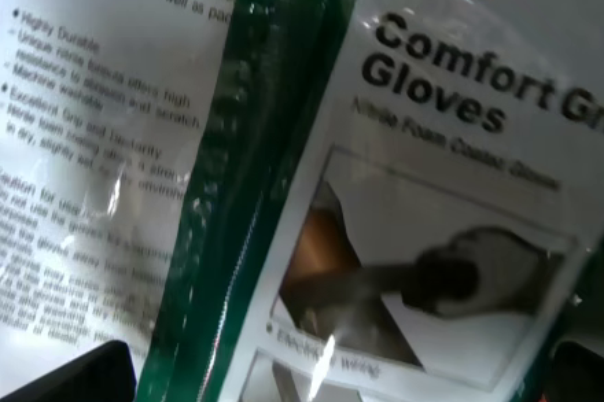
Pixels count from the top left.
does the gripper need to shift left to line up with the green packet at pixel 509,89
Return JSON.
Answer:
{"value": false}
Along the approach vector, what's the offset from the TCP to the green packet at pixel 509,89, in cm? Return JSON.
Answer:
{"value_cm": 1.2}
